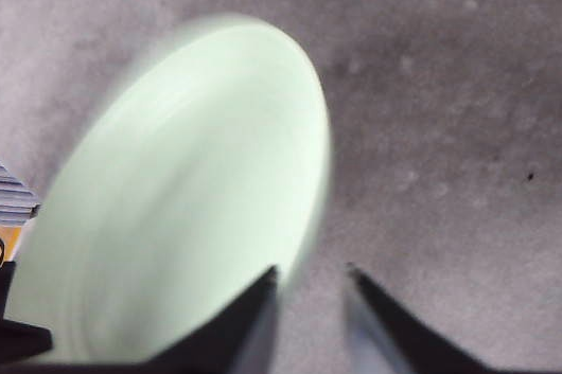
Query: Do you have the held plate in sight?
Result: Yes.
